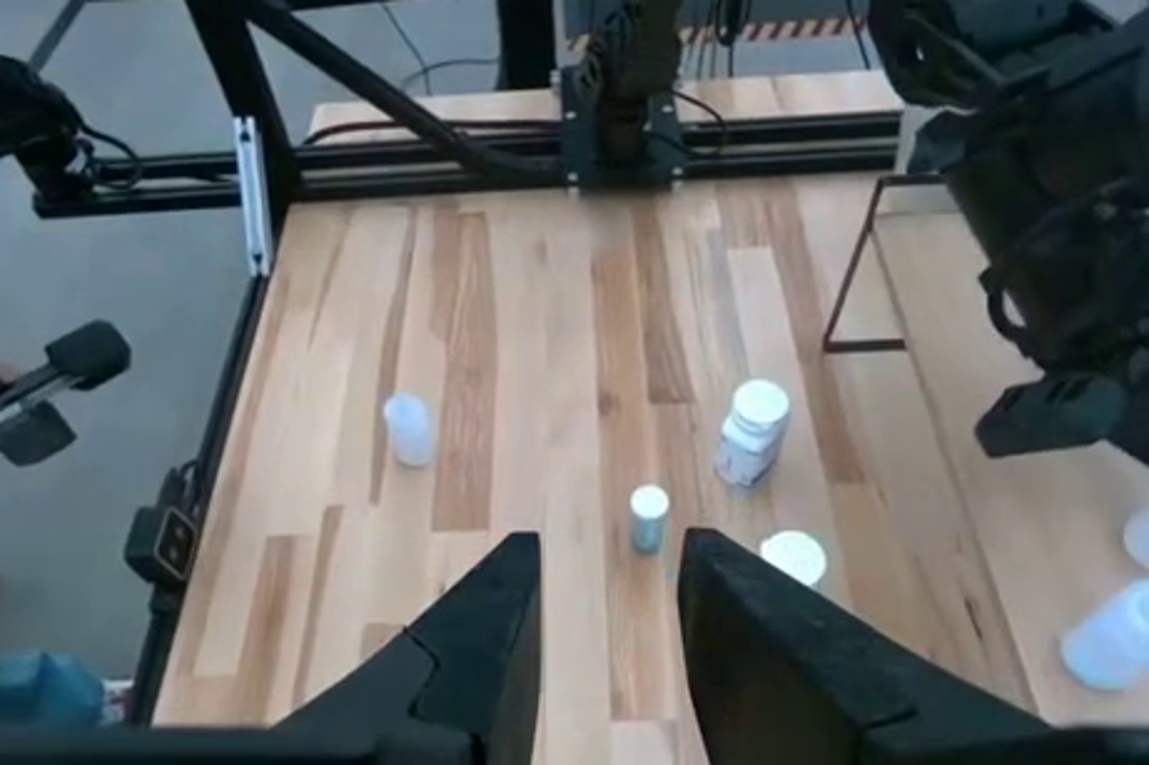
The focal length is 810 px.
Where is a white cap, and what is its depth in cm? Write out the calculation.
Location: (793, 551)
Edges: (771, 538), (824, 571)
Apparent size = √((824 − 771)² + (571 − 538)²) = 62 px
True size ≈ 3.7 cm
Distance from the camera = focal length × true size / apparent size = 810 × 3.7 / 62 = 48.3 cm
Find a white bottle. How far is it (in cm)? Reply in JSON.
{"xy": [761, 402], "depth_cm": 58.1}
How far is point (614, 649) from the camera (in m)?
0.571
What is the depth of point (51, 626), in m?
1.574
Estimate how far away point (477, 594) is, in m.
0.083
